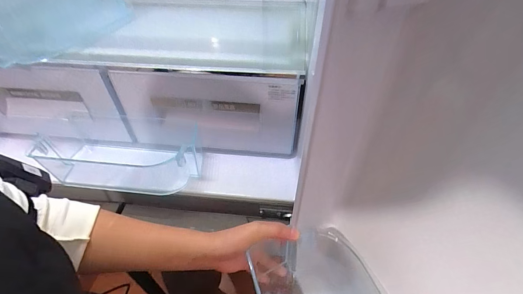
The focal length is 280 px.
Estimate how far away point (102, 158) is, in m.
0.53
